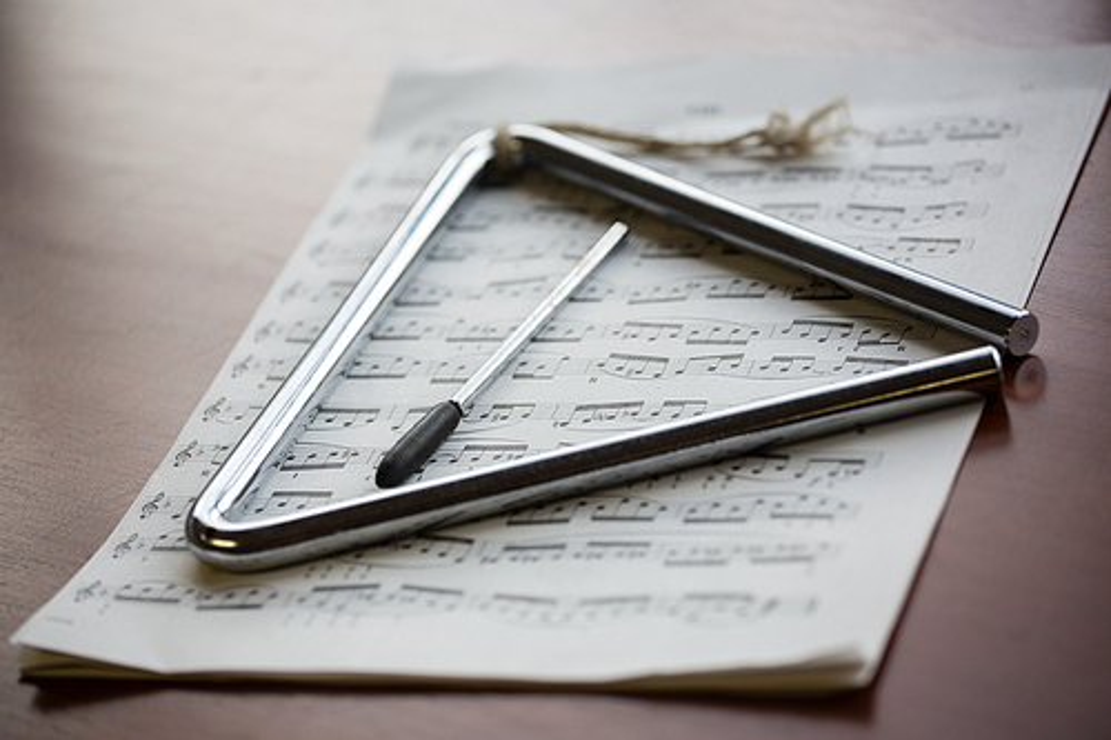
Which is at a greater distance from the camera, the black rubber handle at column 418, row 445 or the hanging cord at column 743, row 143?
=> hanging cord
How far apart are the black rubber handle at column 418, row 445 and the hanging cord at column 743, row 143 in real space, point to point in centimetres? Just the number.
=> 14.8
